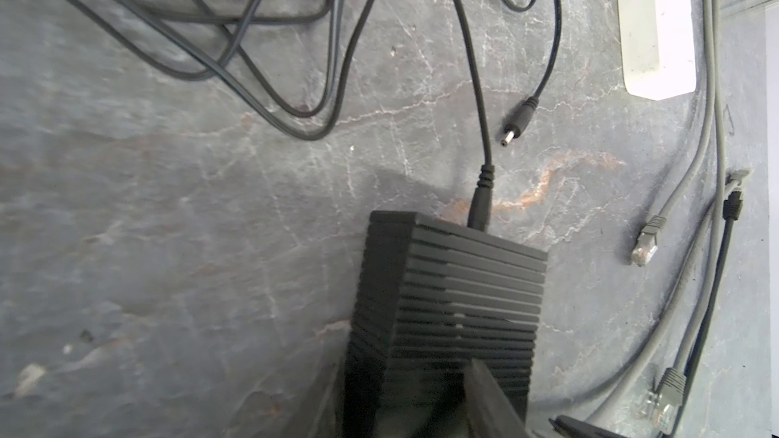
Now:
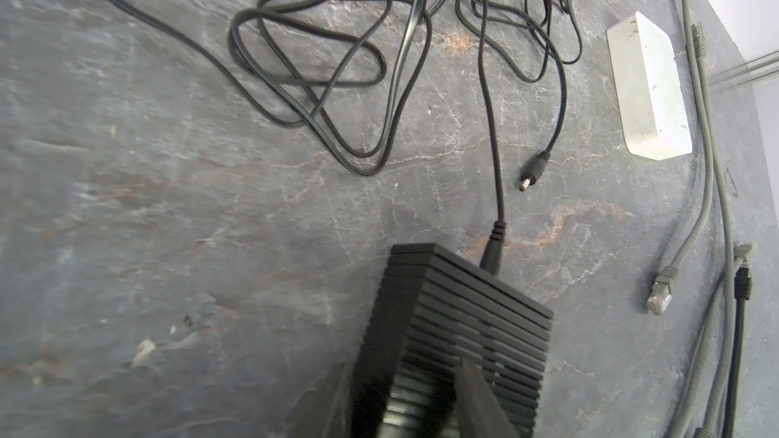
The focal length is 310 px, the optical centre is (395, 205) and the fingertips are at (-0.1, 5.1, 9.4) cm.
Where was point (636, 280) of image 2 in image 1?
[623, 232]
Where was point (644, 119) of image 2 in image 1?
[647, 53]
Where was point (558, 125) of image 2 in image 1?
[550, 64]
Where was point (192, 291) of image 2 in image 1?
[87, 301]
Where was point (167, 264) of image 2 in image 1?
[45, 271]
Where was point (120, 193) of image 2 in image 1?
out of view
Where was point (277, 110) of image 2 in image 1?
[180, 59]
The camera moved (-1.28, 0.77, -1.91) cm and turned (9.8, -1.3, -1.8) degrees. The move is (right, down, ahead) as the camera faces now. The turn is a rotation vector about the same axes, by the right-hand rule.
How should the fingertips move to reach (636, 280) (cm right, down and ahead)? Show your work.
Same point in image 1: (623, 232)
Lens distortion: small, but non-square pixels can throw off triangulation
Depth by eye ≈ 22.5 cm
Right of the camera ≈ 17.5 cm
Down from the camera ≈ 5.0 cm
Offset = (right, down, depth) - fingertips = (17.5, 5.0, 22.5) - (-0.1, 5.1, 9.4) = (17.6, -0.1, 13.1) cm
Would closing now pinch that exact spot? no
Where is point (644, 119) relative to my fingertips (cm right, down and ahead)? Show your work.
Same point in image 1: (647, 53)
Lens distortion: small
Corrected for the turn = (647, 53) rotated by (-9.8, 1.3, 1.8) degrees = (646, 120)
Parallax in x = 646 - 644 = 2 px, too small to triangulate
Depth by eye ≈ 23.8 cm
Right of the camera ≈ 19.1 cm
Down from the camera ≈ -6.3 cm
Offset = (right, down, depth) - fingertips = (19.1, -6.3, 23.8) - (-0.1, 5.1, 9.4) = (19.2, -11.4, 14.4) cm
Would closing now pinch that exact spot? no
